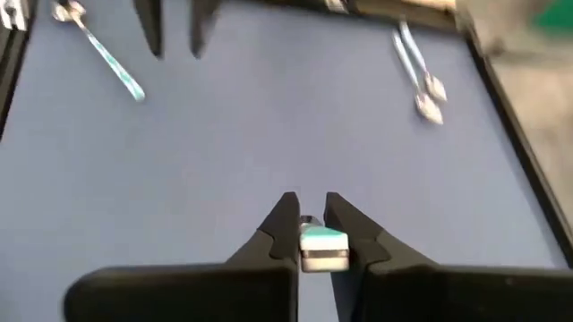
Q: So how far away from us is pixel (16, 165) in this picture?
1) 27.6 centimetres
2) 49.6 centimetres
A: 1
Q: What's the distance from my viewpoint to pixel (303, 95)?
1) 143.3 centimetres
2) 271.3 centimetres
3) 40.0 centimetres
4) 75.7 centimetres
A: 3
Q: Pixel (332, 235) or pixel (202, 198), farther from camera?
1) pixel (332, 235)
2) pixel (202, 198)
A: 2
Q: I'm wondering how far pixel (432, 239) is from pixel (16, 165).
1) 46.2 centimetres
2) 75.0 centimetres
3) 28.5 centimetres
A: 1
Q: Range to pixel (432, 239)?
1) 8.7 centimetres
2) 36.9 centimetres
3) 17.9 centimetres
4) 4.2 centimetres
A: 2
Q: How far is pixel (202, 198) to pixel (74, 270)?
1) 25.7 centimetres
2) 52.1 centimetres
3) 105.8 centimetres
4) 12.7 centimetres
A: 4
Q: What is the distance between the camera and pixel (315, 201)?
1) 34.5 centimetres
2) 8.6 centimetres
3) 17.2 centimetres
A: 1
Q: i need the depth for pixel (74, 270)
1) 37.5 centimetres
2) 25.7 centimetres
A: 2
